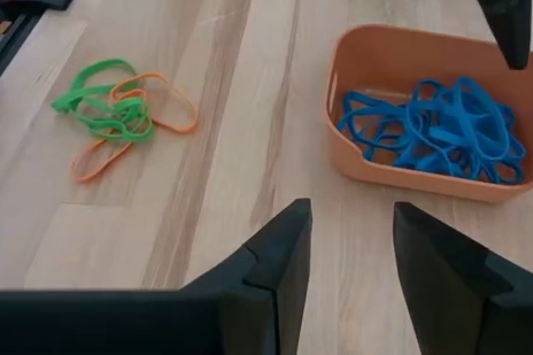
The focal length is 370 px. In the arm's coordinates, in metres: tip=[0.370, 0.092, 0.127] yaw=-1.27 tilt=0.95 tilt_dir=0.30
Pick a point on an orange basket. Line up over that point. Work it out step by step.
Orange basket: at (388, 56)
Going straight down, the gripper lands at: (337, 306)
Offset right in the image ≈ 0.040 m
Offset up in the image ≈ 0.167 m
Image right, in the arm's axes = (cos(yaw), sin(yaw)) = (cos(-1.27), sin(-1.27)) = (0.296, -0.955)
Image up, in the arm's axes = (-sin(yaw), cos(yaw)) = (0.955, 0.296)
Move = offset right × image right + offset up × image up = 0.040 × (0.296, -0.955) + 0.167 × (0.955, 0.296) = (0.171, 0.011) m
Target = tip + move = (0.370, 0.092) + (0.171, 0.011) = (0.541, 0.103) m
Distance to move = √(0.171² + 0.011²) = 0.171 m
Lined up before moving (within 0.02 m)? 0.171 ≥ 0.02, so no
